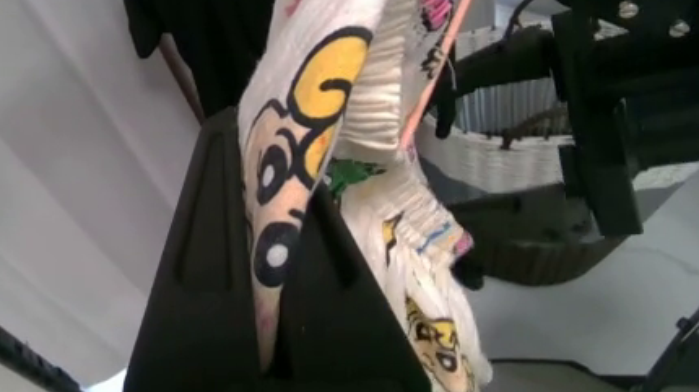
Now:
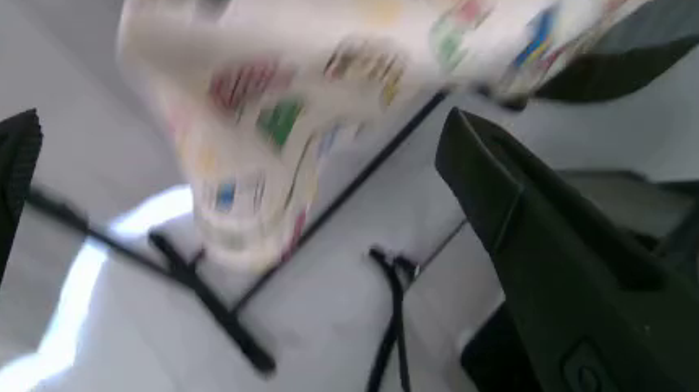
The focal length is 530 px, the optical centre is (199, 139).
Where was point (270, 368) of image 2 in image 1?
out of view
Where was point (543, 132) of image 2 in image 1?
[502, 312]
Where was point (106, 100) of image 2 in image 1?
[102, 265]
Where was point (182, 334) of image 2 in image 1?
out of view
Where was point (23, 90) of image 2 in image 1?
[28, 255]
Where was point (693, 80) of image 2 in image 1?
[626, 272]
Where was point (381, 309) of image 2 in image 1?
out of view
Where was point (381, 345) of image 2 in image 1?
out of view
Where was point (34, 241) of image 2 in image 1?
out of view
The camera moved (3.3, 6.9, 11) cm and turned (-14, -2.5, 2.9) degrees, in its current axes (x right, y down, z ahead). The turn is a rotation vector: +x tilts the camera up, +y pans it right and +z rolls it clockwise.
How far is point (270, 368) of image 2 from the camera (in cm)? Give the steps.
Match in image 1: out of view, so can't triangulate
Depth ≈ 96.7 cm
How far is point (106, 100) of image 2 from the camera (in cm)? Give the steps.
Match in image 1: (102, 265)
Lens distortion: small
Corrected for the turn = (102, 265) rotated by (14, 2.5, -2.9) degrees = (131, 137)
Shift in y = 137 - 100 = 37 px
Pixels from centre = 137 - 139 = -2 px
Depth = (focal length × move down - pixels from centre × move ahead) / shift = (530 × 6.9 - (-2) × 11) / 37 = (3657 - (-22)) / 37 = 3679 / 37 = 99.4 cm
